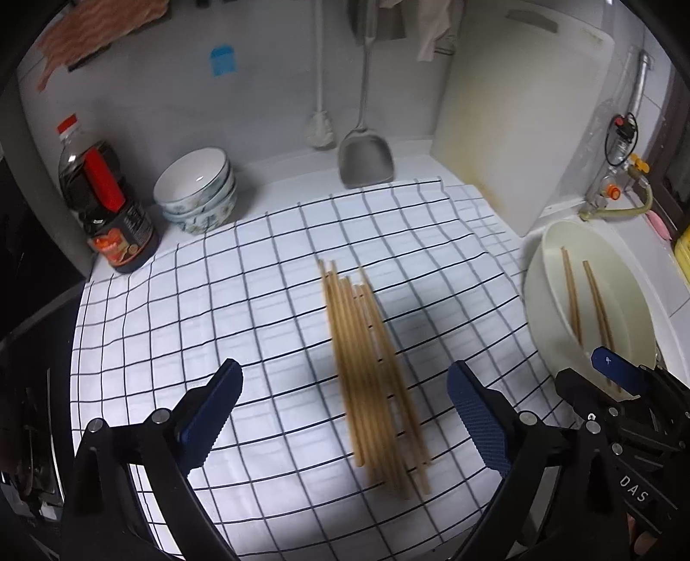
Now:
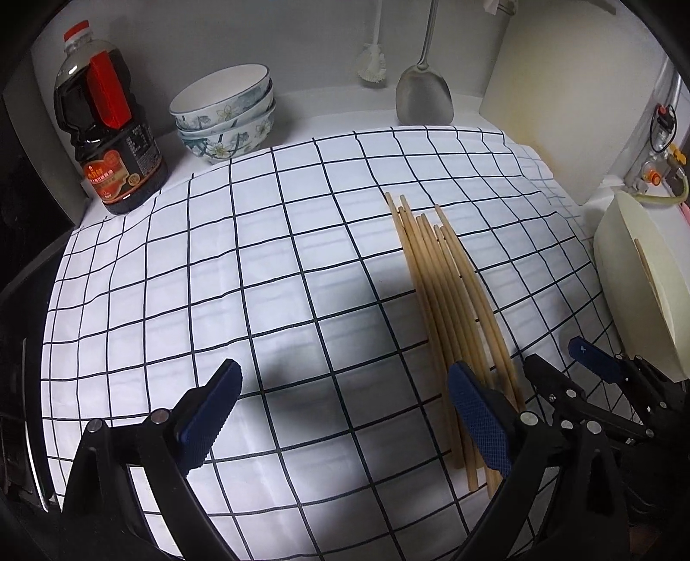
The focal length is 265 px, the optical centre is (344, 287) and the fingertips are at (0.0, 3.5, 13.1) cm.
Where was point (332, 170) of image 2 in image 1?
[280, 242]
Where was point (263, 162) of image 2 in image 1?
[228, 237]
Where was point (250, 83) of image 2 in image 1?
[211, 177]
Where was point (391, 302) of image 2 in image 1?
[314, 347]
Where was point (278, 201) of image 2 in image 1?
[239, 272]
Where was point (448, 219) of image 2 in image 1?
[369, 277]
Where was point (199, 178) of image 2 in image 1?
[183, 249]
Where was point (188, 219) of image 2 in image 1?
[176, 285]
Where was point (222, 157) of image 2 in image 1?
[199, 232]
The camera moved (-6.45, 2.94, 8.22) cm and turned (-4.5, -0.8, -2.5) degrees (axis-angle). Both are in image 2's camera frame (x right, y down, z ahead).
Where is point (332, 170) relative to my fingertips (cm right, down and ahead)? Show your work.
In image 1: (280, 242)
Lens distortion: too large to triangulate
Estimated depth ≈ 24.9 cm
Right of the camera ≈ -1.2 cm
Down from the camera ≈ -11.8 cm
From the fingertips = (right, down, depth) - fingertips = (-1.2, -11.8, 24.9) - (0.0, 3.5, 13.1) = (-1.2, -15.3, 11.8) cm
Between the fingers? no
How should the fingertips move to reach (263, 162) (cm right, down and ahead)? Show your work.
In image 1: (228, 237)
Lens distortion: too large to triangulate
Estimated depth ≈ 24.2 cm
Right of the camera ≈ -8.4 cm
Down from the camera ≈ -12.9 cm
From the fingertips = (right, down, depth) - fingertips = (-8.4, -12.9, 24.2) - (0.0, 3.5, 13.1) = (-8.4, -16.4, 11.1) cm
Between the fingers? no
